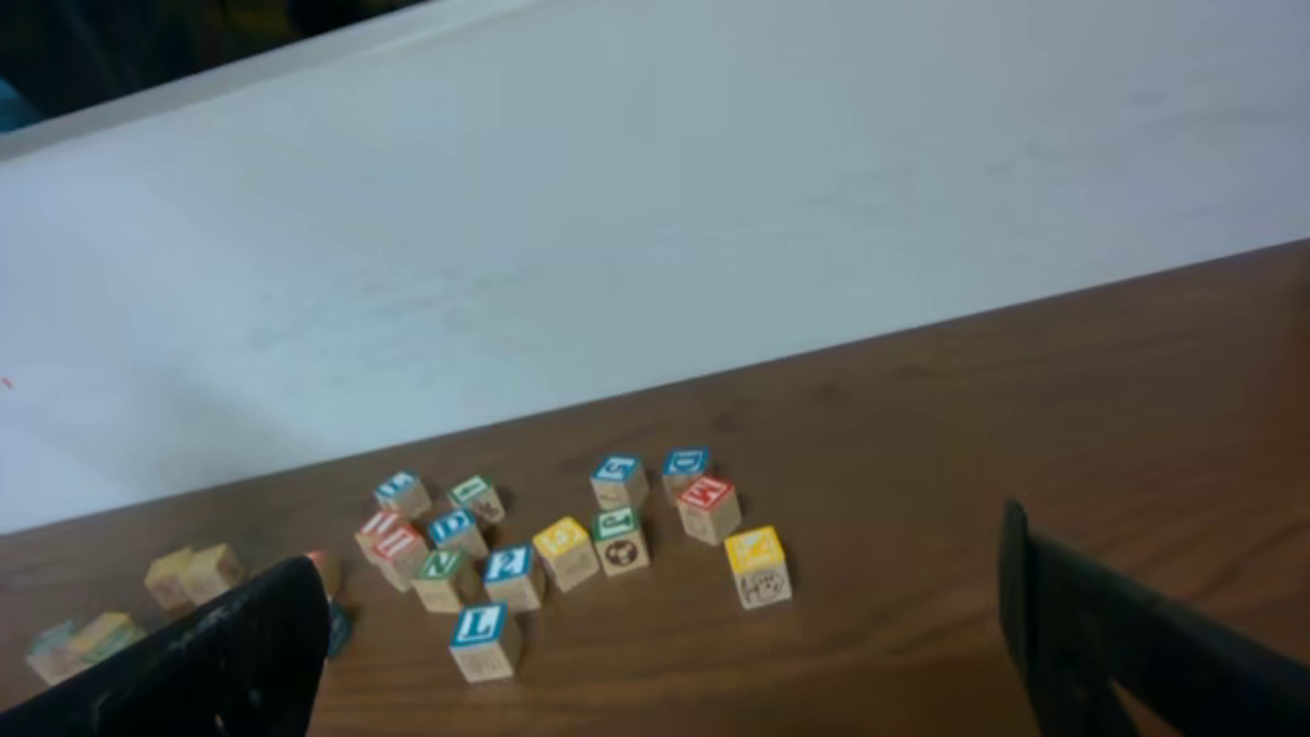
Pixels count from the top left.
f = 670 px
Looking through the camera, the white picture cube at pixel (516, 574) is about 42.1cm away.
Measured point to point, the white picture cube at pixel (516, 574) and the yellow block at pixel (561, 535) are 4.0cm apart.
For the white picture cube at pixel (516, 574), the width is 3.8cm.
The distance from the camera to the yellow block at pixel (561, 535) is 44.5cm.
